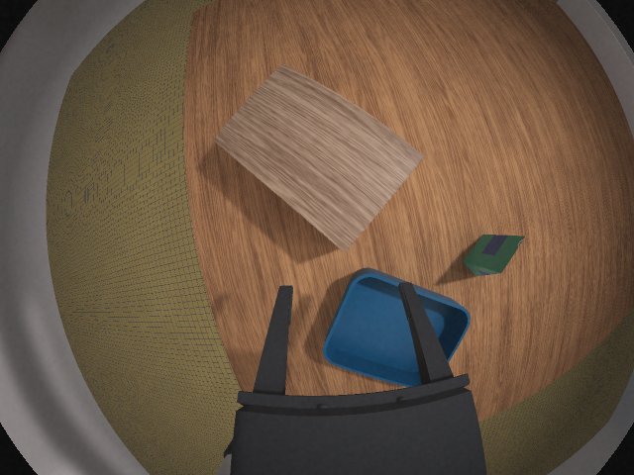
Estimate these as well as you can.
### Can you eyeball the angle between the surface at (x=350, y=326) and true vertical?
~90 deg.

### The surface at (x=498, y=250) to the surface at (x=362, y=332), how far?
~17.5 centimetres.

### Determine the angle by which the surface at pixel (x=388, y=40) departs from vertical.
~90 deg.

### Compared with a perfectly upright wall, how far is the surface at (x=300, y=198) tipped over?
~90 deg.

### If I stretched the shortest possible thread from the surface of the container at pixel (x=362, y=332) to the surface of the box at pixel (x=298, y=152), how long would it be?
~2.9 centimetres.

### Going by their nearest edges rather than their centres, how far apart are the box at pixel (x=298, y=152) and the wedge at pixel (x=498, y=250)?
~11.8 centimetres.

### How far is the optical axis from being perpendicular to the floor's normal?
~81 deg.

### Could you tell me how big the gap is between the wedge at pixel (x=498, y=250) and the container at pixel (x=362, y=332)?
~4.0 centimetres.

